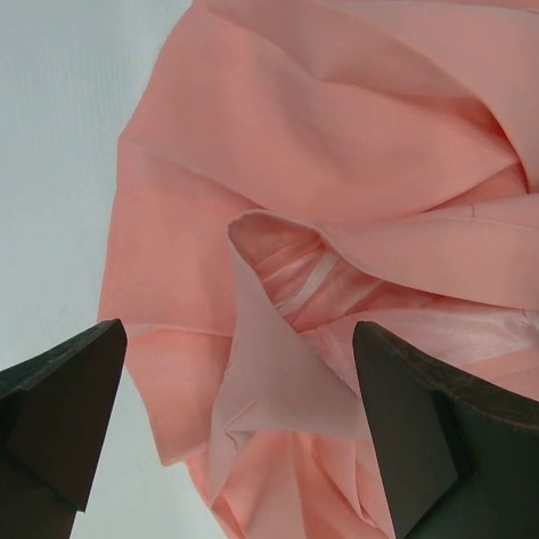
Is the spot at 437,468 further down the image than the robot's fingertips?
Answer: yes
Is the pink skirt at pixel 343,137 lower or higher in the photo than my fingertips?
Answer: higher
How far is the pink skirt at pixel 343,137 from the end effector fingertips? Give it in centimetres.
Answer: 15.3 cm
